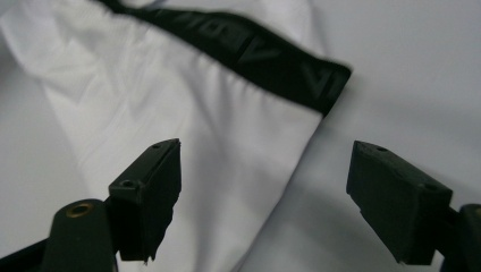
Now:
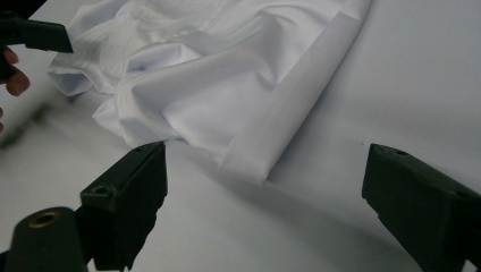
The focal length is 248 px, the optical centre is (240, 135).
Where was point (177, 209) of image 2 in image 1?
[246, 137]
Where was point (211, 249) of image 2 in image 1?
[285, 170]
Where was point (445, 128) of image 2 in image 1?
out of view
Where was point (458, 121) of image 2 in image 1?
out of view
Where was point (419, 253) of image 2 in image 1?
on the gripper
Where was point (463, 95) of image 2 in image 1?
out of view
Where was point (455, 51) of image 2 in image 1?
out of view
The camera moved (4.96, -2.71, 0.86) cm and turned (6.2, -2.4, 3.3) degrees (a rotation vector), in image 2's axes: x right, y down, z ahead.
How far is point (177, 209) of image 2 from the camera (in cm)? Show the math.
Match in image 1: (246, 137)
Lens distortion: small
With the camera's turn undone = (246, 137) rotated by (-6.2, 2.4, -3.3) degrees = (257, 163)
Parallax in x = 257 - 177 = 80 px
Pixels from centre = 257 - 240 = 17 px
Depth = (focal length * move right - pixels from centre * move ahead) / parallax = (248 * 4.96 - 17 * 0.86) / 80 = (1230.08 - 14.62) / 80 = 1215.46 / 80 = 15.2 cm
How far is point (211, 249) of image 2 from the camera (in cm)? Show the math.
Match in image 1: (285, 170)
Lens distortion: small
With the camera's turn undone = (285, 170) rotated by (-6.2, 2.4, -3.3) degrees = (300, 195)
Parallax in x = 300 - 211 = 89 px
Pixels from centre = 300 - 240 = 60 px
Depth = (focal length * move right - pixels from centre * move ahead) / parallax = (248 * 4.96 - 60 * 0.86) / 89 = (1230.08 - 51.6) / 89 = 1178.48 / 89 = 13.2 cm
